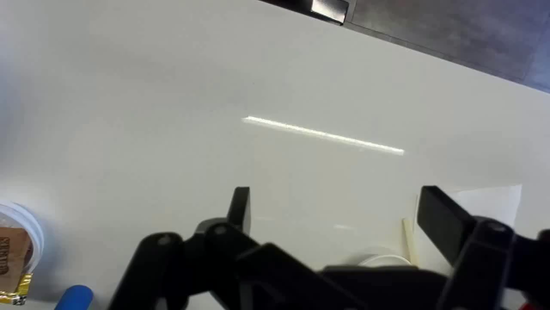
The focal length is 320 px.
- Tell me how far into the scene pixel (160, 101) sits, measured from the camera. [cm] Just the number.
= 32.5
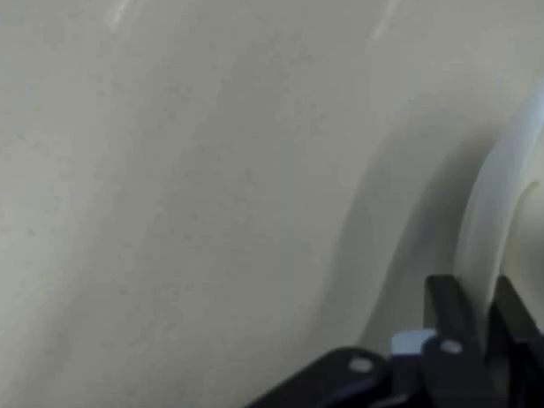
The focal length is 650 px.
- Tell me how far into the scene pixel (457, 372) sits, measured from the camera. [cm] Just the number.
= 11.3
